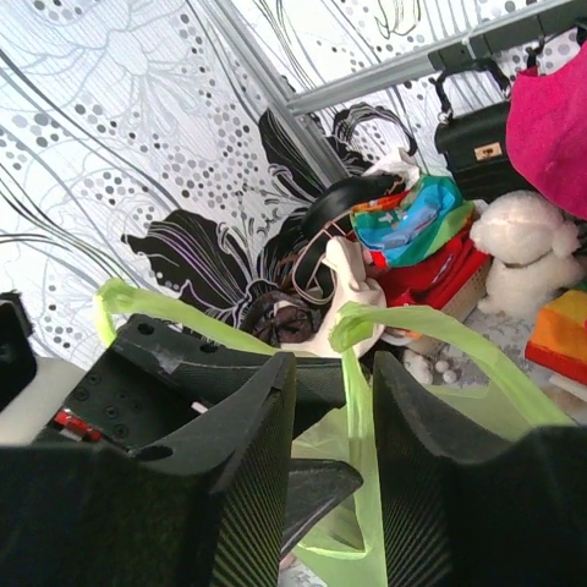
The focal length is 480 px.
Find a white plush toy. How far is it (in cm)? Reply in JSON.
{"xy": [527, 235], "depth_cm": 67.3}
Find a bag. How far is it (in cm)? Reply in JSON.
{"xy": [470, 140], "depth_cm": 67.8}
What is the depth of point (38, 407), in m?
0.20
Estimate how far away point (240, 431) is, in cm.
8.4
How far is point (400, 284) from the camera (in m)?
0.82
